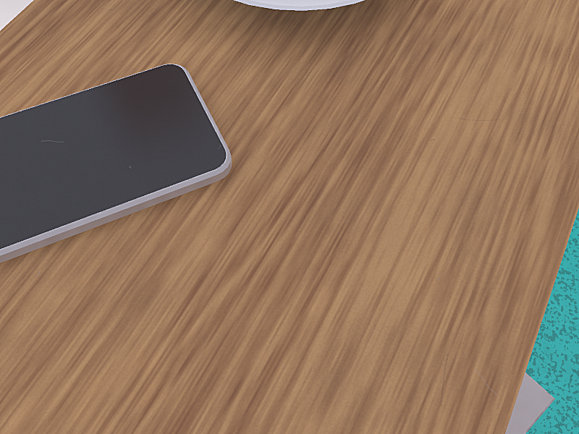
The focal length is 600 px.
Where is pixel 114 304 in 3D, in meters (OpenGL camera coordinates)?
(-0.070, -0.035, -0.239)

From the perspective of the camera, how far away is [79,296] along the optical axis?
24.0 cm

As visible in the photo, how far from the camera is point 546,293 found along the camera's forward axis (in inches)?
9.60

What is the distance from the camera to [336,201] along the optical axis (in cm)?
26.4

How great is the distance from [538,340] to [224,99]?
1576 millimetres

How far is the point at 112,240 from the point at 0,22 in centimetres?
103.8

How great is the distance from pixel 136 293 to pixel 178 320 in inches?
0.83

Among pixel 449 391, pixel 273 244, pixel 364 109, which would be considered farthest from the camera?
pixel 364 109

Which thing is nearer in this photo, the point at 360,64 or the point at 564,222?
the point at 564,222

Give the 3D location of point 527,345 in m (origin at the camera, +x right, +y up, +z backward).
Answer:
(0.092, -0.050, -0.233)

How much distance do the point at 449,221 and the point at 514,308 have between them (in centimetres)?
4.5

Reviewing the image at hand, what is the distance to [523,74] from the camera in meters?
0.30

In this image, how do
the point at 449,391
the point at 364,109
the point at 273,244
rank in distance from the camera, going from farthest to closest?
the point at 364,109
the point at 273,244
the point at 449,391

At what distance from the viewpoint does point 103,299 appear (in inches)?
9.44

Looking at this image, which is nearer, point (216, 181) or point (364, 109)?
point (216, 181)

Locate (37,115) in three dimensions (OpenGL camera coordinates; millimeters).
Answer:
(-116, 47, -276)

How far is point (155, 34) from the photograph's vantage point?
0.32 metres

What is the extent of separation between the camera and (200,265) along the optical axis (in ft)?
0.81

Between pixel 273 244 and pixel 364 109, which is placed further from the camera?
pixel 364 109

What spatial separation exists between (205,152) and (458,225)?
0.12 meters

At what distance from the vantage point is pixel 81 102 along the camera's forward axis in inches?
11.03

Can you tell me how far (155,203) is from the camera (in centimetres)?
26.0

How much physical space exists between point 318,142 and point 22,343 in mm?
152
